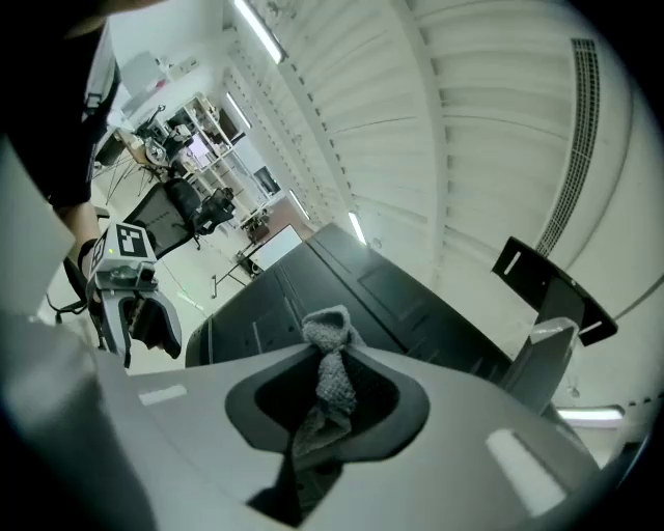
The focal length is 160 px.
Input: Is the grey knitted cloth located at x=330, y=379 more than 5.9 centimeters from where the picture was taken?
Output: yes
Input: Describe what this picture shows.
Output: A wide-angle, tilted view of a bright workspace shows a grey cloth held at a gripper in front of a large dark surface, with office chairs, shelves and part of a person to the left.
Input: The grey knitted cloth located at x=330, y=379 from the point at x=353, y=289, distance? In centimetres, please. Reply in plain English.
Output: ~26.6 centimeters
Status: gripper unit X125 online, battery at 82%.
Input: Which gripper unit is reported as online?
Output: Unit X125
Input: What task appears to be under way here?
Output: A gripper seems to be holding or moving a piece of cloth.
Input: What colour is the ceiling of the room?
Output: The ceiling is white.
